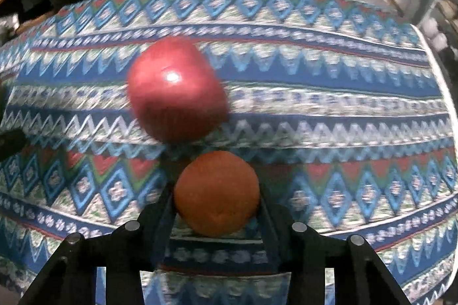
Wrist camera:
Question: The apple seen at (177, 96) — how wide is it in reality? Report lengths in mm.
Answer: roughly 53 millimeters

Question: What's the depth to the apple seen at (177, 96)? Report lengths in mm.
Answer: roughly 107 millimeters

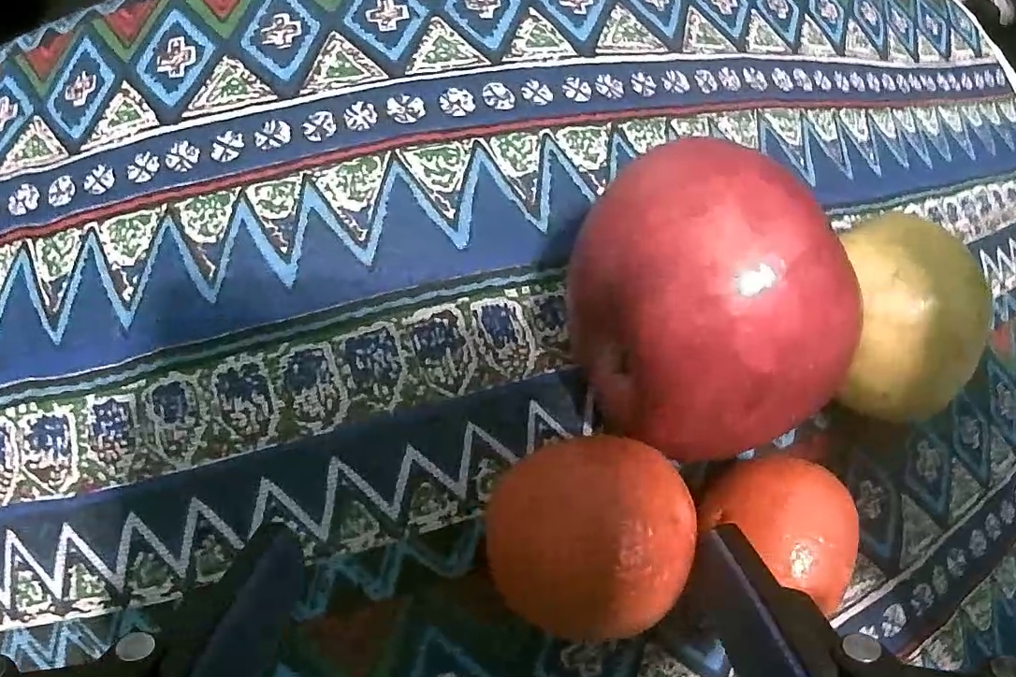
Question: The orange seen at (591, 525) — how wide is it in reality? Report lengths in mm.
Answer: roughly 42 millimeters

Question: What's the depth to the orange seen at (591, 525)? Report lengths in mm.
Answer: roughly 103 millimeters

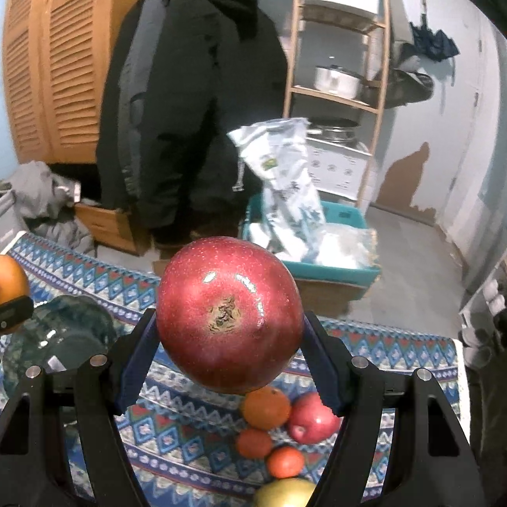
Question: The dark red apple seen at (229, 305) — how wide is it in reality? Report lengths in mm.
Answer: roughly 62 millimeters

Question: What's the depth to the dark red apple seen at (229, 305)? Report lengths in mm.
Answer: roughly 87 millimeters

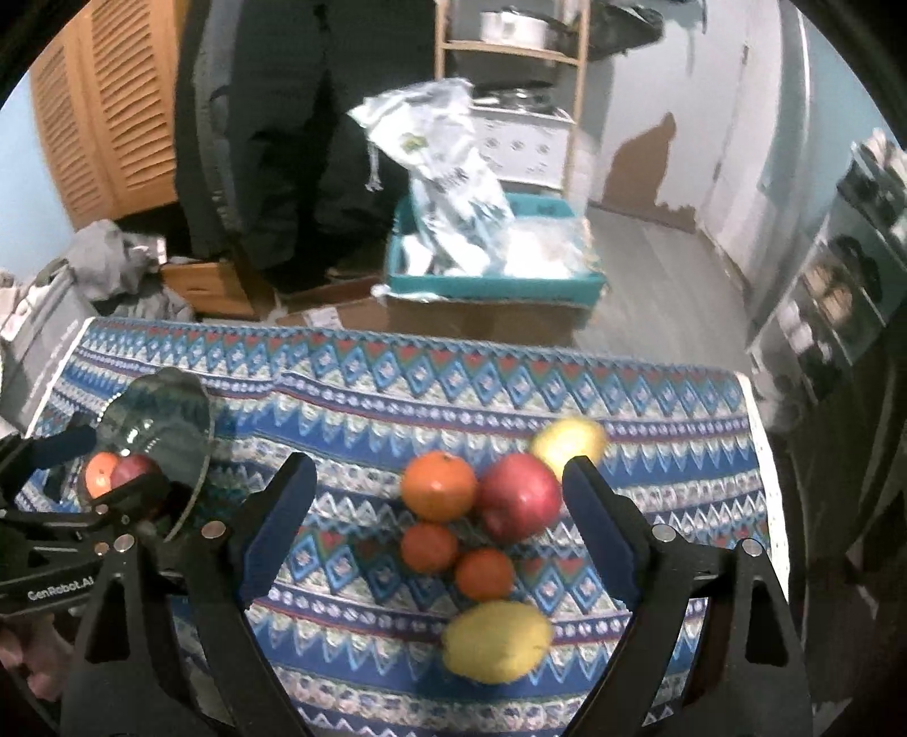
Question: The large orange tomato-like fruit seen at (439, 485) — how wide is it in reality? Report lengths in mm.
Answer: roughly 60 millimeters

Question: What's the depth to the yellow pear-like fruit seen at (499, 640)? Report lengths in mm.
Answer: roughly 179 millimeters

